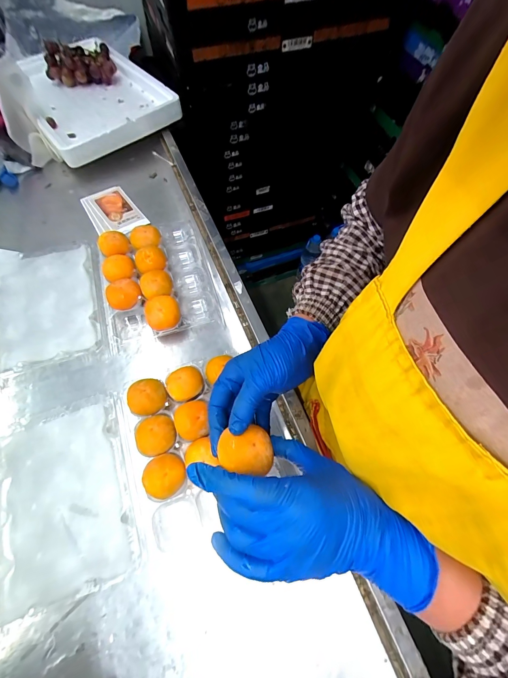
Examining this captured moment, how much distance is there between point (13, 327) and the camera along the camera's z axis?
46.6cm

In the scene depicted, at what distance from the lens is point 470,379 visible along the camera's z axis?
14.0 centimetres

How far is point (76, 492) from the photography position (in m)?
0.374

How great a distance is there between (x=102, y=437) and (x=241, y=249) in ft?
3.261

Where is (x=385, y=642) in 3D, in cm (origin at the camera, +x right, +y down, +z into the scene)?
(14.4, 33.3, 32.7)

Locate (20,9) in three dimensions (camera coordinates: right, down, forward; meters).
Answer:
(-0.465, -0.656, 0.595)

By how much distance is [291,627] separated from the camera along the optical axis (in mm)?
334

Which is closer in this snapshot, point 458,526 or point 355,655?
point 458,526

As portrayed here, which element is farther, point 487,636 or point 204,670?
point 204,670

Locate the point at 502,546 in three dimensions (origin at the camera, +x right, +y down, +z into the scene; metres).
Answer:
(0.118, 0.098, 0.142)

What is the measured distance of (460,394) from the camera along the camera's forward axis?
0.467ft

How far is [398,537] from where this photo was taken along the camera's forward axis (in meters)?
0.214

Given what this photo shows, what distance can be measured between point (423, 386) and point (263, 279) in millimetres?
1342

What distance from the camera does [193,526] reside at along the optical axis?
36.8 centimetres

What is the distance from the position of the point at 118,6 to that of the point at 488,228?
3.321 feet

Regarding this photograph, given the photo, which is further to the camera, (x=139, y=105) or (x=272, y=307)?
(x=272, y=307)

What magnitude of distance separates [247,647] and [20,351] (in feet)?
1.583

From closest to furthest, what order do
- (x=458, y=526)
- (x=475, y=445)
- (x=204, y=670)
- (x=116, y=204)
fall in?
(x=475, y=445) → (x=458, y=526) → (x=204, y=670) → (x=116, y=204)

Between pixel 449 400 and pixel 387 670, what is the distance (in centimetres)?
36.8

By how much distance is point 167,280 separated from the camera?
0.483 m

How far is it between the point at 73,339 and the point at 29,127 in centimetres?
44.2

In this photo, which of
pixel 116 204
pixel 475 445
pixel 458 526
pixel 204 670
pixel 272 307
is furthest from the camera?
pixel 272 307

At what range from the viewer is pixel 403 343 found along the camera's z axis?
0.168 meters
